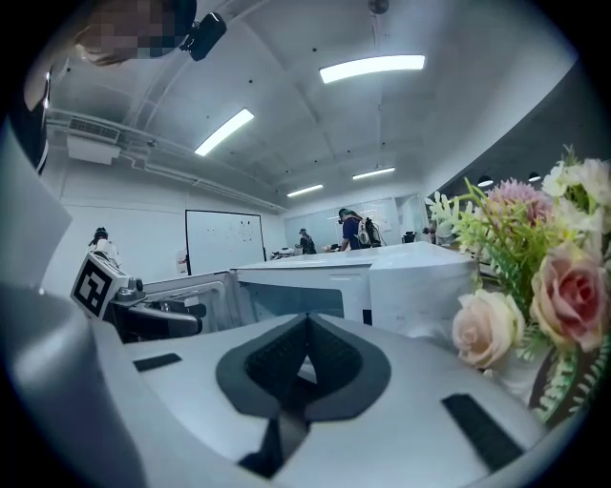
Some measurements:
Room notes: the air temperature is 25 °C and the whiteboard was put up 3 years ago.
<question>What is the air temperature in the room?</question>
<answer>The air temperature in the room is 25 °C.</answer>
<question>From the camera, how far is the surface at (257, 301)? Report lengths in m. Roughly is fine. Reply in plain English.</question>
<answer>About 0.4 m.</answer>
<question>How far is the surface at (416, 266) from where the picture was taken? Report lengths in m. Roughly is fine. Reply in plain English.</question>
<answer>Approximately 0.1 m.</answer>
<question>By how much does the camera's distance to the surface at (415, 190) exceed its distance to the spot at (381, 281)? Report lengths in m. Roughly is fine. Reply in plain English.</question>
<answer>4.1 m behind.</answer>
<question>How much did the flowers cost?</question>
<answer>I can't tell the flowers' price from a photo.</answer>
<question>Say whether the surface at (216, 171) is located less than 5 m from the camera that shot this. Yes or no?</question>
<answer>Yes.</answer>
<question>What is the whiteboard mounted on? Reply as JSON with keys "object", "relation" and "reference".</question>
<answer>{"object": "whiteboard", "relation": "on", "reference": "wall"}</answer>
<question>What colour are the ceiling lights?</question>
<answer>White</answer>
